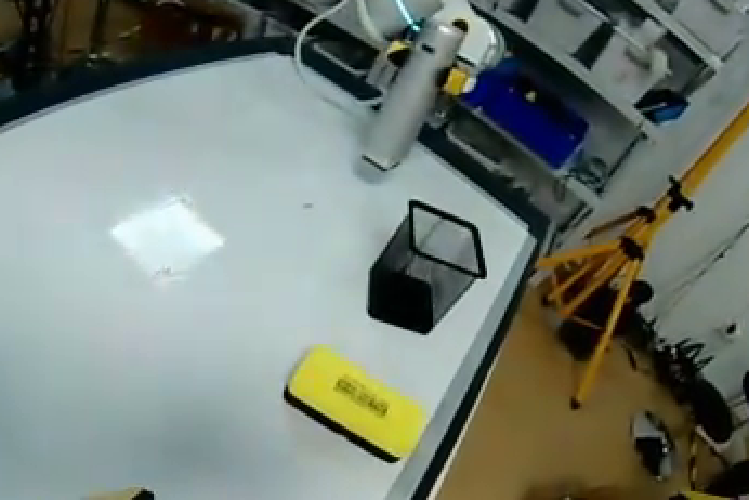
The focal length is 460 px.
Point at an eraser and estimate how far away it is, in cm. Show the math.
Pixel: (356, 401)
Edges: (294, 365), (417, 442)
Apparent size = √((417 − 294)² + (442 − 365)²) = 145 px
Actual size ≈ 11.5 cm
Depth = focal length × actual size ÷ apparent size = 460 × 11.5 ÷ 145 = 36.5 cm
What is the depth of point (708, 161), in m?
1.439
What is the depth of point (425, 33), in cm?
43.0
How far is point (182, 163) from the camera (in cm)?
44.9
